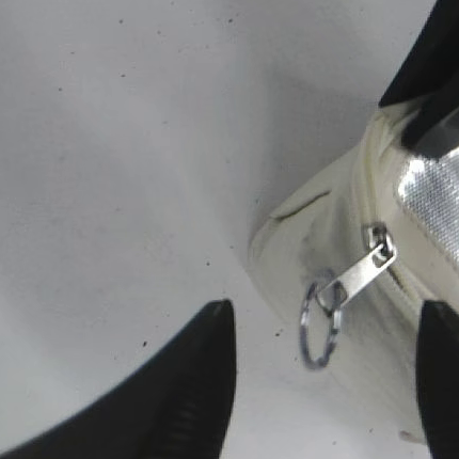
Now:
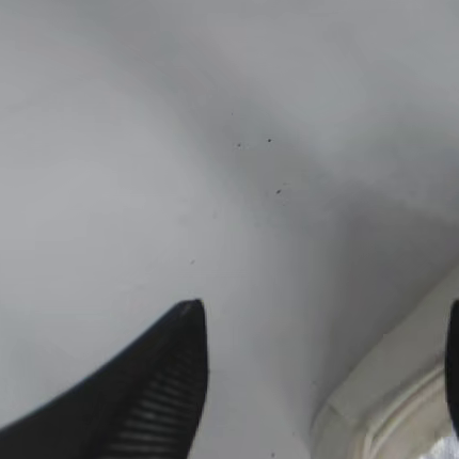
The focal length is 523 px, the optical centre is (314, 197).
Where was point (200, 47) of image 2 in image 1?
out of view
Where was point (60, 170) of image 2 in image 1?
out of view
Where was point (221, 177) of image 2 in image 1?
out of view
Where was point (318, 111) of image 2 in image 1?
out of view
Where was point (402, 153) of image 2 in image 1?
[355, 13]
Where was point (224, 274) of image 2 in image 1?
[167, 83]
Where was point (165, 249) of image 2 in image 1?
[102, 41]
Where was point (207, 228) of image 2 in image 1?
[152, 32]
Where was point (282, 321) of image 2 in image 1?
[225, 142]
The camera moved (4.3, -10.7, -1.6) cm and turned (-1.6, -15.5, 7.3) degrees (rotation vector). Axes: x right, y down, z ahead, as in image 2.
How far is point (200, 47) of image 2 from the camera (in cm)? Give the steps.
Same point in image 1: out of view, so can't triangulate
Depth by eye ≈ 33.6 cm
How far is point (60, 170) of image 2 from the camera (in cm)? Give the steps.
Same point in image 1: out of view, so can't triangulate
Depth by eye ≈ 30.7 cm
